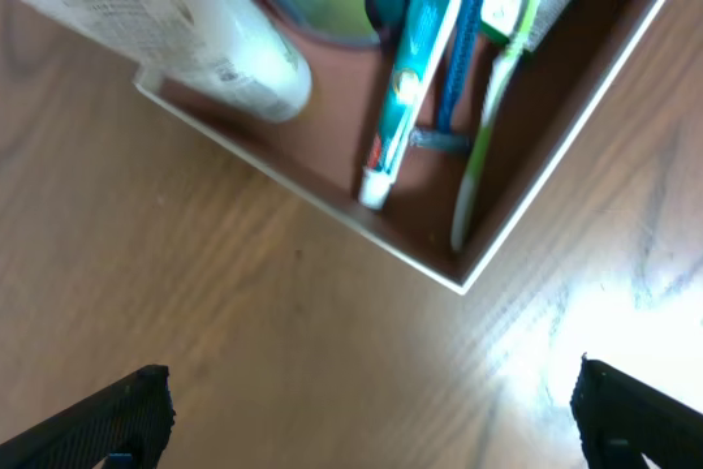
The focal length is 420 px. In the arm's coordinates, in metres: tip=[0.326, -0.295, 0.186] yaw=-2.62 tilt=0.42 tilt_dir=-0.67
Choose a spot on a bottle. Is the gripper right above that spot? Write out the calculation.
Bottle: at (211, 41)
Going straight down, the gripper lands at: (410, 267)
Error right in the image: about -0.064 m
Error up in the image: about 0.099 m
Image right, in the arm's axes = (cos(yaw), sin(yaw)) = (cos(-2.62), sin(-2.62)) = (-0.867, -0.498)
Image up, in the arm's axes = (-sin(yaw), cos(yaw)) = (0.498, -0.867)
Move = error right * image right + error up * image up = -0.064 * (-0.867, -0.498) + 0.099 * (0.498, -0.867) = (0.105, -0.054) m
Target = tip + move = (0.326, -0.295) + (0.105, -0.054) = (0.431, -0.349) m
Distance to move = sqrt(0.105^2 + (-0.054)^2) = 0.118 m
Lined up (within 0.02 m)? 0.118 >= 0.02, so no
